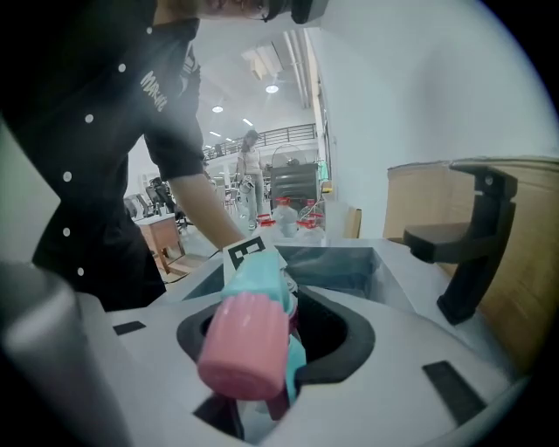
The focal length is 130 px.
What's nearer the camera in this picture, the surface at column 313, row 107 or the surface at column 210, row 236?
surface at column 210, row 236
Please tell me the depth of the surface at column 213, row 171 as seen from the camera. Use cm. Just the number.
590.2
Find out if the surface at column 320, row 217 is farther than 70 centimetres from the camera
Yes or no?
Yes.
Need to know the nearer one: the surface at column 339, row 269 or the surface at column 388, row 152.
surface at column 339, row 269
